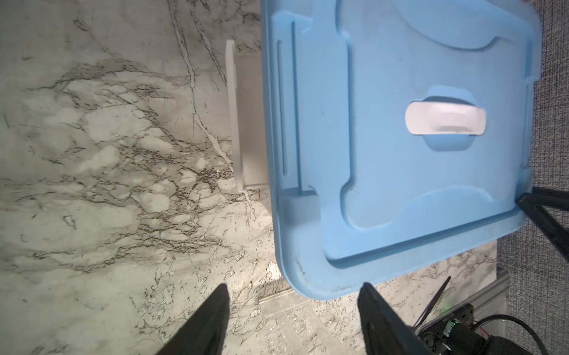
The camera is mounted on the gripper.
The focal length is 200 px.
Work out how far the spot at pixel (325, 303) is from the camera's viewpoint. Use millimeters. 355 millimeters
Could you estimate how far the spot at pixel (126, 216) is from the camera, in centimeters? 23.4 centimeters
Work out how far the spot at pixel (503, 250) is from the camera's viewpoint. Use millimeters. 617 millimeters
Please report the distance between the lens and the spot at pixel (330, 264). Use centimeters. 13.5 centimeters
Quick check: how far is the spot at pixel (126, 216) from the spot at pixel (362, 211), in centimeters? 26.3 centimeters
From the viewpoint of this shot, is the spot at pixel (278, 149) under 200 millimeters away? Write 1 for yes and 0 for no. 1
